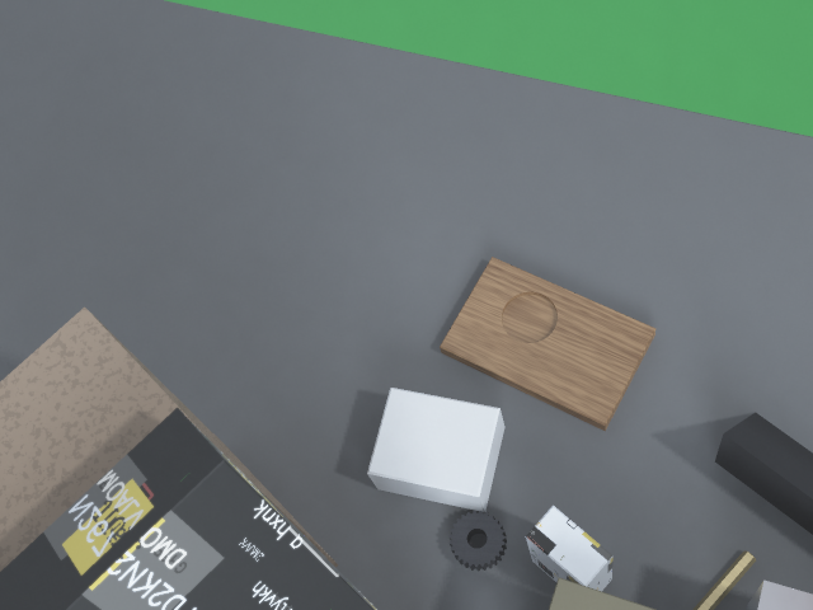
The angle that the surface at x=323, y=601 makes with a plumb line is 24°.
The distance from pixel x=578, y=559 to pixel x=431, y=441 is 9.5 centimetres.
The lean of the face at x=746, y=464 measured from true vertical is 0°.
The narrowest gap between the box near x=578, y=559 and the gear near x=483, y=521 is 1.4 centimetres.
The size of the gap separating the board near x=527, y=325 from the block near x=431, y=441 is 2.1 centimetres.
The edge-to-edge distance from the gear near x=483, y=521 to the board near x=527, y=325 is 6.5 centimetres.
